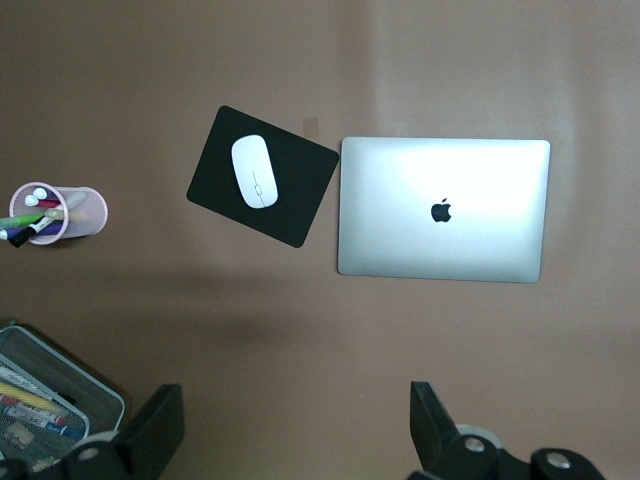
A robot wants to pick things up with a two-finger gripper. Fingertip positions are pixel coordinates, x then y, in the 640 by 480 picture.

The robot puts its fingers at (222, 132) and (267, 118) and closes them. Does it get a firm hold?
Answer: No

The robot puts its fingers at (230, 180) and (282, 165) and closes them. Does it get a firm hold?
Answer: Yes

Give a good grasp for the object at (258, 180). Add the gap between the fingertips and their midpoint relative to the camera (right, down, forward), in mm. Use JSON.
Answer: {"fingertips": [[233, 178], [278, 166]], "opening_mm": 74, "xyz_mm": [-104, -111, 603]}

